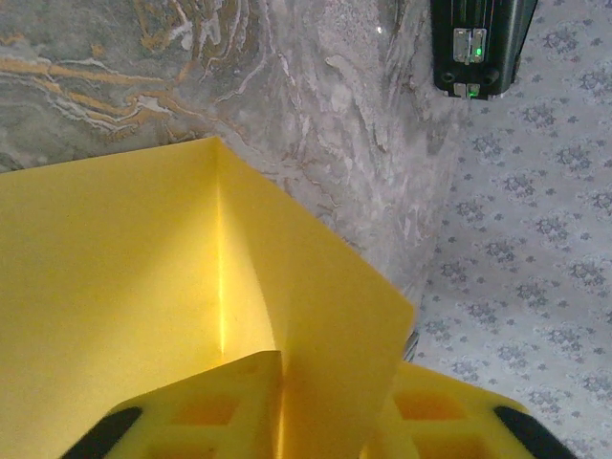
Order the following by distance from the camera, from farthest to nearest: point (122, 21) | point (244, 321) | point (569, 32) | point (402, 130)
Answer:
point (569, 32) → point (402, 130) → point (244, 321) → point (122, 21)

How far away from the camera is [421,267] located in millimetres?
553

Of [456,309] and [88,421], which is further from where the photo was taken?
[456,309]

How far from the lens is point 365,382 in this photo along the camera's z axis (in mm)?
61

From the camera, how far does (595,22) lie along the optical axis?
55.6 centimetres

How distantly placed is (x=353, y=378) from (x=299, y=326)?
2.0 centimetres

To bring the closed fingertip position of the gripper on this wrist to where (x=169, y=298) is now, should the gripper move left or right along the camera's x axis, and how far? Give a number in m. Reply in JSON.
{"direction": "left", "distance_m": 0.048}

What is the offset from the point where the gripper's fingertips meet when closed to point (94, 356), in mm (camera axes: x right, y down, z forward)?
(-63, 1, 12)

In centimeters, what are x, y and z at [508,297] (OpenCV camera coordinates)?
(34.4, 11.8, 64.9)

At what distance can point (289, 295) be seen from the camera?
8.8 centimetres

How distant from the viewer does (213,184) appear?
0.412 feet

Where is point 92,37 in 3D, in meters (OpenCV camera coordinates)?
(-0.051, -0.045, 0.086)

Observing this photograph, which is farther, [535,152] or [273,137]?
[535,152]

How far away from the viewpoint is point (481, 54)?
0.991 feet

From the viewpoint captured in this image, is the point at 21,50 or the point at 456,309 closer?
the point at 21,50

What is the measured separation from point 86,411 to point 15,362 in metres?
0.03

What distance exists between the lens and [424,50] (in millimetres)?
303

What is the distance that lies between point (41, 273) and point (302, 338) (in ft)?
0.21

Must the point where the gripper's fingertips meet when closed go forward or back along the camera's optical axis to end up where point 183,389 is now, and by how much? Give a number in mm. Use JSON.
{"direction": "back", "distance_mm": 22}

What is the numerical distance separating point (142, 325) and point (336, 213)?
0.463ft

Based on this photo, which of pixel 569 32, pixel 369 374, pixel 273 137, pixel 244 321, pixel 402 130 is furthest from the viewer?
pixel 569 32

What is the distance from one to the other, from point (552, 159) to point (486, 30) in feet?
1.34

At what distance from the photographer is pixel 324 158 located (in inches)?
7.95

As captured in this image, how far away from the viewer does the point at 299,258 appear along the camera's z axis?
8.3cm

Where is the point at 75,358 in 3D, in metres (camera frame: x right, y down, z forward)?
(-0.064, 0.035, 0.101)

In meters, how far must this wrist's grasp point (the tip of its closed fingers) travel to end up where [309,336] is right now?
0.02
